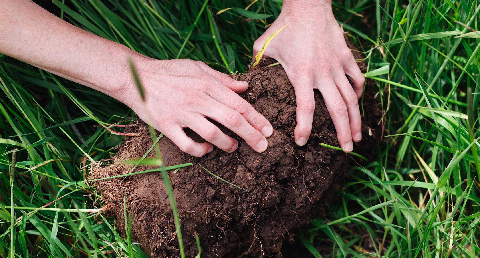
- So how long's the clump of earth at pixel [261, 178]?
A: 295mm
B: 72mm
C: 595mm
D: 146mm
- A
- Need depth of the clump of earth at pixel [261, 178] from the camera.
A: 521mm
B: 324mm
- B
